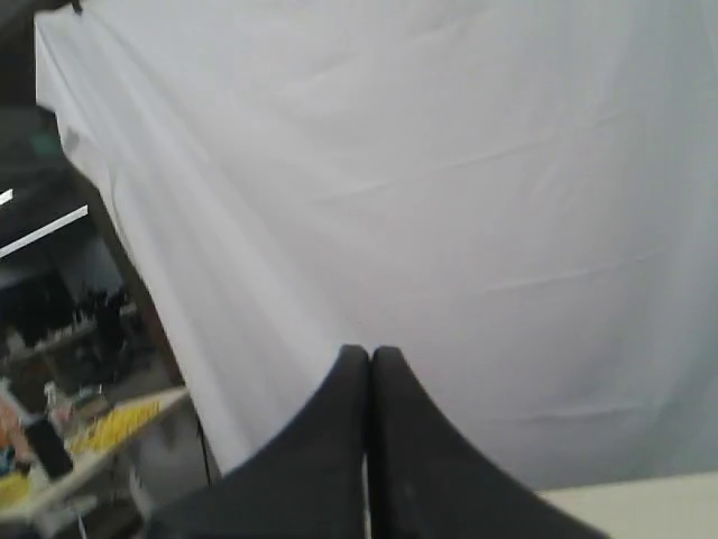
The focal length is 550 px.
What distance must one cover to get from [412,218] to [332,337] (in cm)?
26.0

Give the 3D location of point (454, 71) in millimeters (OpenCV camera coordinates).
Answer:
(153, -274, 871)

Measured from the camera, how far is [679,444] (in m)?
0.976

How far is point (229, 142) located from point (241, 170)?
51 mm

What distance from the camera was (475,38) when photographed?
0.855m

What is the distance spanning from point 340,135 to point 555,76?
347 millimetres

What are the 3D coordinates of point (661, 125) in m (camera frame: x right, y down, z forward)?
(0.461, -0.183, 0.848)

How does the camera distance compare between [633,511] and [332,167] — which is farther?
[332,167]

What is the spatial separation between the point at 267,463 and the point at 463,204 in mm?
879

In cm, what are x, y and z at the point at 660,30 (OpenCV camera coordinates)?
(44.3, -31.5, 81.8)

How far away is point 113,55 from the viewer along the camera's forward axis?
94.4 centimetres

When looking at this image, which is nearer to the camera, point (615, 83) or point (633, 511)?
point (633, 511)

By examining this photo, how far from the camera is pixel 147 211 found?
101.0cm

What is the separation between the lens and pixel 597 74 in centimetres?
84.2

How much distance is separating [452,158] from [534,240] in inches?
7.62

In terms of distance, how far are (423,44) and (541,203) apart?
317mm

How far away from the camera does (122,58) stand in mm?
945

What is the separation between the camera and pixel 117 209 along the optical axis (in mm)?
1005

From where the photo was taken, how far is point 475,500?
2.48 inches

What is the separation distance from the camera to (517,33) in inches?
33.21

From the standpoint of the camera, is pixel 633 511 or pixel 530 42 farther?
pixel 530 42
